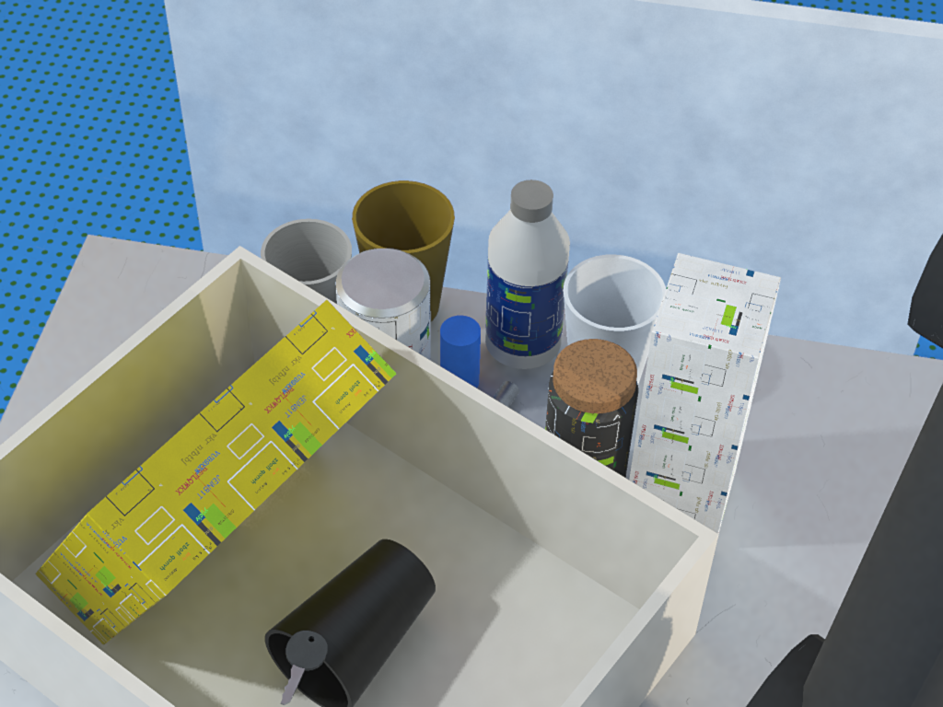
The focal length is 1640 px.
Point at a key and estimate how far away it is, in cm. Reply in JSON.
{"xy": [303, 658], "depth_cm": 100.0}
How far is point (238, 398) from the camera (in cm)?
100.8
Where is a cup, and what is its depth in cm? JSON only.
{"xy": [613, 303], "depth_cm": 122.5}
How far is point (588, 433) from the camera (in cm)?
108.3
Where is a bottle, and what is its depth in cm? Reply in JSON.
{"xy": [527, 280], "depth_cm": 117.7}
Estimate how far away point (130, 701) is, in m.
0.950
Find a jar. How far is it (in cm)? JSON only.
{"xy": [594, 400], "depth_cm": 106.2}
